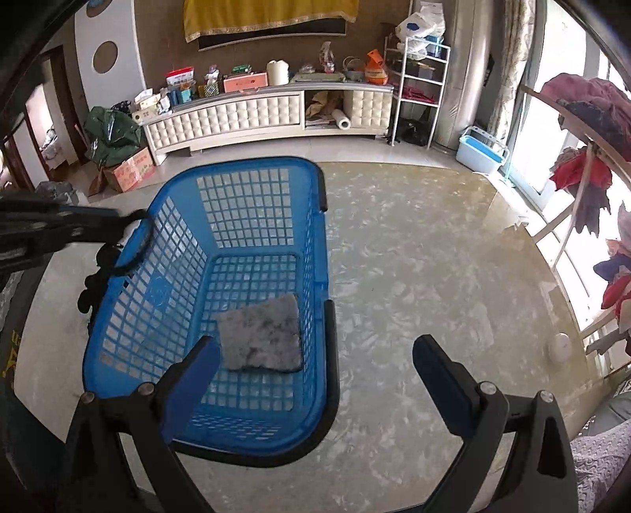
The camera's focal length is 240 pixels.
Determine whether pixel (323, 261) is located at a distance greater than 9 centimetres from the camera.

Yes

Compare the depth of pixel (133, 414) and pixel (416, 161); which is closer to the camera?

pixel (133, 414)

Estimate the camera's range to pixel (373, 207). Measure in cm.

40.0

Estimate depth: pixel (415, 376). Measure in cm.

23.4

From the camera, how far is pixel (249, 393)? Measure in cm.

22.0

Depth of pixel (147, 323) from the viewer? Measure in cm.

18.4

